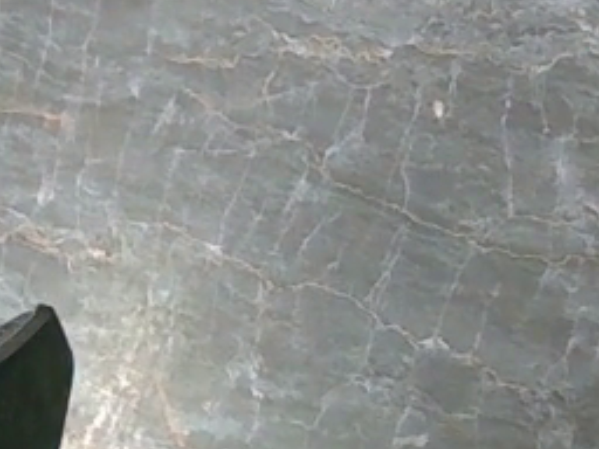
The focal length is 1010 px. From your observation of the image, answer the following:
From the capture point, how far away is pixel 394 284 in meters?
0.287

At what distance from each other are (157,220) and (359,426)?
0.084 m

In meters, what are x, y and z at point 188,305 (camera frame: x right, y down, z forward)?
(-0.031, 0.023, 0.294)

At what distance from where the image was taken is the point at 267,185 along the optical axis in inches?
11.78

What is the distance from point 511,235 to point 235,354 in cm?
8.6

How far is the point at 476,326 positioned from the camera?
11.08 inches

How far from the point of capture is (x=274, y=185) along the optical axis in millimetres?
299

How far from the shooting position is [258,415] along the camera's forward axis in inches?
11.17

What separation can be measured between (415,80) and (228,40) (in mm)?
59

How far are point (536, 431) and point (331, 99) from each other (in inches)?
4.45

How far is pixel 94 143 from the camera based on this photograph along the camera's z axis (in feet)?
1.015

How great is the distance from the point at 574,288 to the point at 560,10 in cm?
8.5

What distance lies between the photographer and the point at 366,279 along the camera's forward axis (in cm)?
28.9

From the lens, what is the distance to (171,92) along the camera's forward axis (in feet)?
1.018

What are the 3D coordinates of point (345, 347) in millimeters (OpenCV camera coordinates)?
(13, 35, 285)

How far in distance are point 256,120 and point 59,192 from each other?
0.063m

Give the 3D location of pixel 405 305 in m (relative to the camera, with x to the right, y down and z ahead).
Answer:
(0.031, 0.023, 0.285)

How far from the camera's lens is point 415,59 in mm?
303
